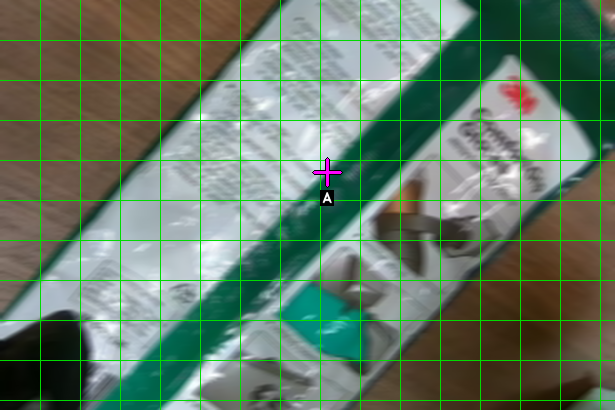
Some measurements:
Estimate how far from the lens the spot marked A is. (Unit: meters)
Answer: Measured from the camera, the spot marked A is 0.191 meters away.
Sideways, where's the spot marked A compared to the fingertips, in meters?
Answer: Centering the tool tip on the spot marked A calls for a sideways translation of 0.012 meters left.
